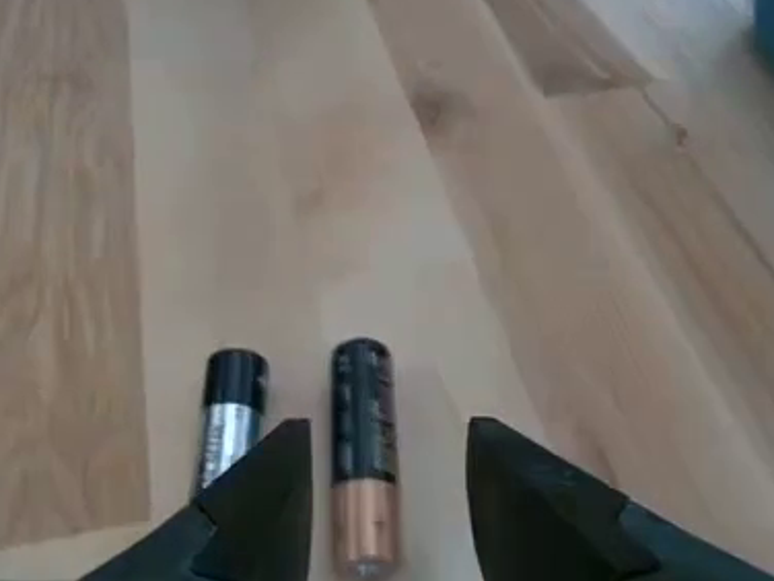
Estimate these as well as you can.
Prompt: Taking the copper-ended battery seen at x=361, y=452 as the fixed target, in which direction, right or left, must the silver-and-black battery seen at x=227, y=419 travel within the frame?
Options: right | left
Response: right

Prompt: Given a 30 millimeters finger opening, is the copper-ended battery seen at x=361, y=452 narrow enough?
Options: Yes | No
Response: Yes

